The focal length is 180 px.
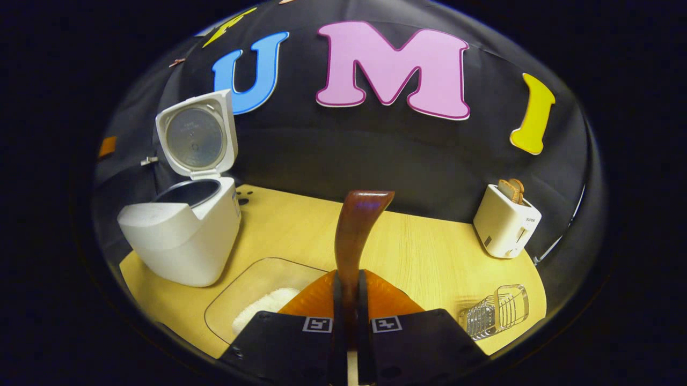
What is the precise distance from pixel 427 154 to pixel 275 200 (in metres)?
0.522

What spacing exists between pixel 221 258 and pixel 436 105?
0.573 meters

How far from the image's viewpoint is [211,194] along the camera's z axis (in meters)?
0.254

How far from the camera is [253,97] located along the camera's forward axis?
1.145 feet

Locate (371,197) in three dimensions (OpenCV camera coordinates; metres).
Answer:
(0.015, -0.001, 0.097)

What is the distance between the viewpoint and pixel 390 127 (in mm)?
361

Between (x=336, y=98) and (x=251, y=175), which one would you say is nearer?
(x=336, y=98)

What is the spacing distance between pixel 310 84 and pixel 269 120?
16.8cm

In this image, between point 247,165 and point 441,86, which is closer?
point 441,86

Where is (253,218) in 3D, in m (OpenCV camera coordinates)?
(-0.283, 0.072, 0.473)

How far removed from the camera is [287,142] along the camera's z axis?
1.487 feet

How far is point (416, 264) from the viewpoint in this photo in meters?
0.324

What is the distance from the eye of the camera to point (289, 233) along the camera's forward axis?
419 millimetres

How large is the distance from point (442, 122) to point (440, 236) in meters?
0.340

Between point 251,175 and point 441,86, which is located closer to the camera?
point 441,86

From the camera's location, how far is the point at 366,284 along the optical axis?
0.112 meters

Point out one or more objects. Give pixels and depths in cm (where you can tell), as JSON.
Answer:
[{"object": "rice cooker", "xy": [182, 236]}, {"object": "clear glass dish", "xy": [253, 295]}, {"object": "white toaster", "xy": [507, 222]}, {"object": "table", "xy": [430, 252], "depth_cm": 35.8}, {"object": "wire chopstick holder", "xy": [496, 311]}, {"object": "wooden spoon", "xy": [357, 236], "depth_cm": 10.3}]

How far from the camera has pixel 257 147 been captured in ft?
1.599
